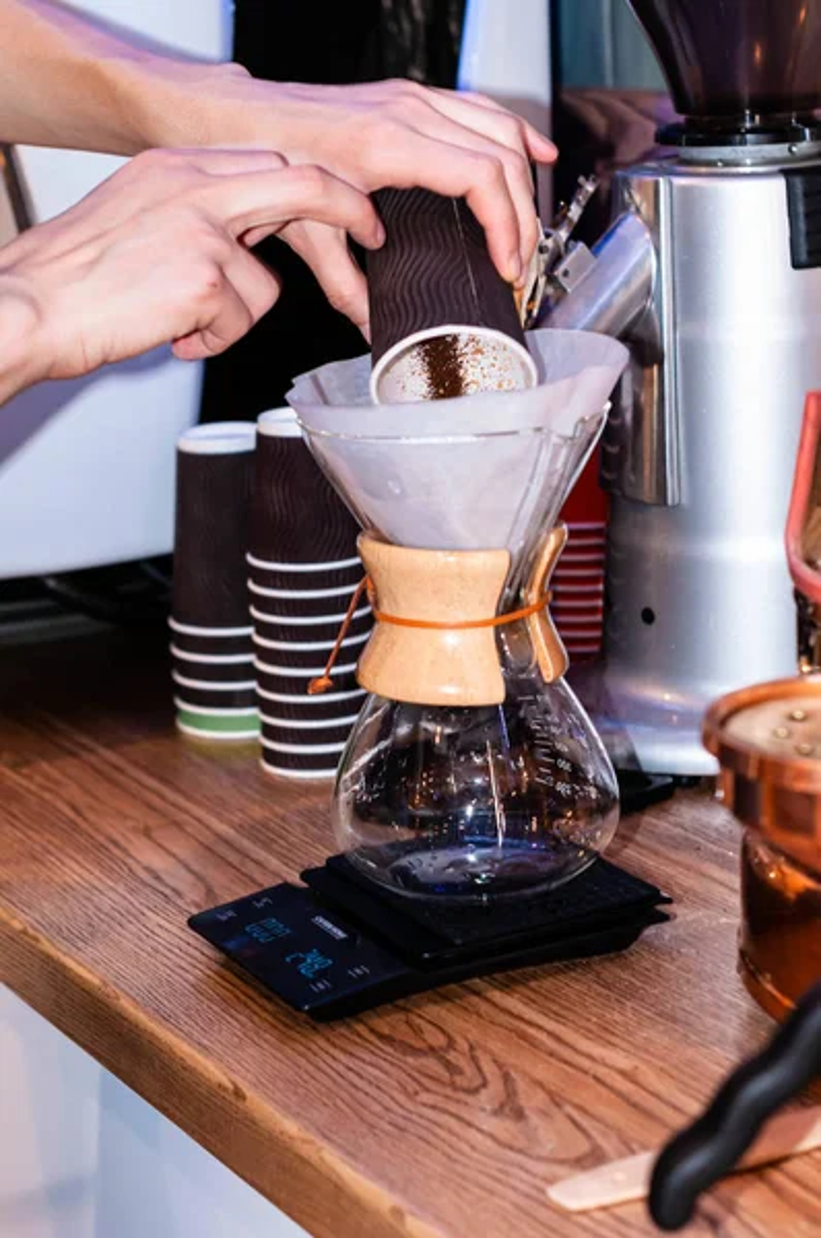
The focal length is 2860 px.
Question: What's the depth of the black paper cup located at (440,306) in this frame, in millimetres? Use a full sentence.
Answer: The black paper cup located at (440,306) lies at roughly 1222 millimetres from the camera.

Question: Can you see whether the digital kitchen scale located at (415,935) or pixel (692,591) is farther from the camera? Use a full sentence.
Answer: Of the digital kitchen scale located at (415,935) and pixel (692,591), the one with the larger depth is pixel (692,591).

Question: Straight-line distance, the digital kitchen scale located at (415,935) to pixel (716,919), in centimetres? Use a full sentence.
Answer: Going straight from the digital kitchen scale located at (415,935) to pixel (716,919) covers 14.9 centimetres.

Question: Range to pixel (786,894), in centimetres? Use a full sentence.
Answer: Seen from the camera, pixel (786,894) lies at a depth of 113.4 centimetres.

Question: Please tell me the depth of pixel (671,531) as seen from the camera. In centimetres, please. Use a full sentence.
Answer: Pixel (671,531) sits 140.9 centimetres from the camera.

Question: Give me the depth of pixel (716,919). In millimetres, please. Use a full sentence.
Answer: Seen from the camera, pixel (716,919) lies at a depth of 1265 millimetres.

